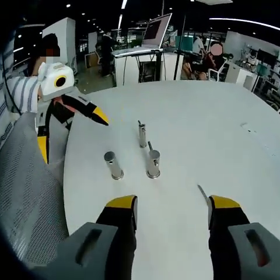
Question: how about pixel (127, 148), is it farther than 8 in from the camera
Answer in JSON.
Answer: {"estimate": true}

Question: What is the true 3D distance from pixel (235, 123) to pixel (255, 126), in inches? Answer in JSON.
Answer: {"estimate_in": 4.6}

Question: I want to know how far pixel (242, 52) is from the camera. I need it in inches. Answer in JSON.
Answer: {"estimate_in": 108.7}

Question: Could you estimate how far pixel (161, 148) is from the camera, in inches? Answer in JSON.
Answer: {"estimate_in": 11.4}

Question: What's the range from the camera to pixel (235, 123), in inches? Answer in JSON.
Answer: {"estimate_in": 13.5}

